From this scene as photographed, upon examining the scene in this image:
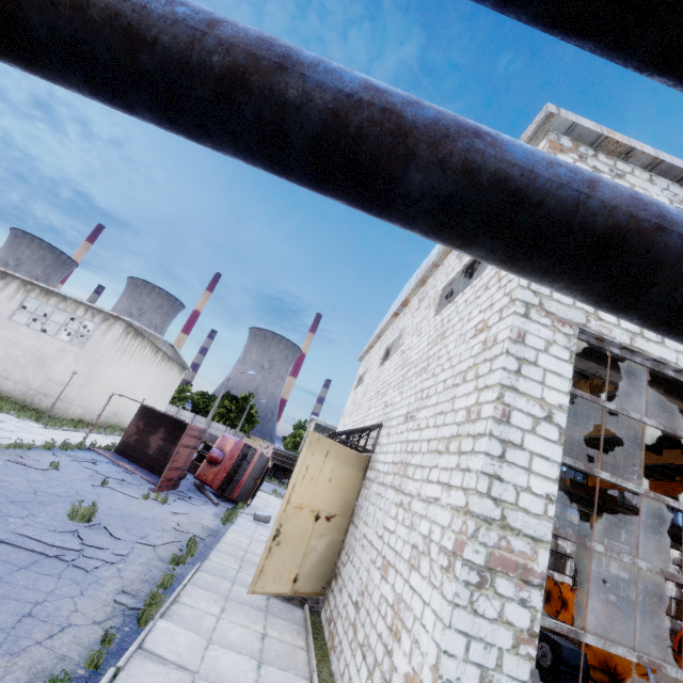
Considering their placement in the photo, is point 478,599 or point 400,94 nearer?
point 400,94

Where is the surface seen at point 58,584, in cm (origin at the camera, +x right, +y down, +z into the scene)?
(-516, 442, 622)

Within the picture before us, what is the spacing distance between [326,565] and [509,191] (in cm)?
1049

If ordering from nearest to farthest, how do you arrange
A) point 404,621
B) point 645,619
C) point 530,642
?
point 530,642 < point 404,621 < point 645,619

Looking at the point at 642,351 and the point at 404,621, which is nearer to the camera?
the point at 404,621

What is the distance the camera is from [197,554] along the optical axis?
1005cm

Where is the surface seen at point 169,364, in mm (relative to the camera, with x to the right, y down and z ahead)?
(-17932, 2387, 35531)

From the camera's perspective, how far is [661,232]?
1566 mm

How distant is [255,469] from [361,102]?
2042cm

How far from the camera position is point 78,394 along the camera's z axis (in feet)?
77.2

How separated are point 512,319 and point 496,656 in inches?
169

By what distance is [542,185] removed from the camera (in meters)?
1.55

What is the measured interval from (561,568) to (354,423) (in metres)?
41.9

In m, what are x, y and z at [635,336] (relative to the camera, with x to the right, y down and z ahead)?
(4.81, -0.08, 5.59)

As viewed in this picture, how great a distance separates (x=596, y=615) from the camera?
58.9 ft

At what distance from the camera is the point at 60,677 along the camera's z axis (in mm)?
4398

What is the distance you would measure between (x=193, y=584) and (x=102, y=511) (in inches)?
175

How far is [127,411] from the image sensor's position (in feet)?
102

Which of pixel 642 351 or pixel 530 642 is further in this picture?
pixel 642 351

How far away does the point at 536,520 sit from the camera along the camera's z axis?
446cm

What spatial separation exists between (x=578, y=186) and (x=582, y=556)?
29.2 metres

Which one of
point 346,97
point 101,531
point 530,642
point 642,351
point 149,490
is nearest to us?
point 346,97

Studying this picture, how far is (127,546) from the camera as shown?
876 centimetres
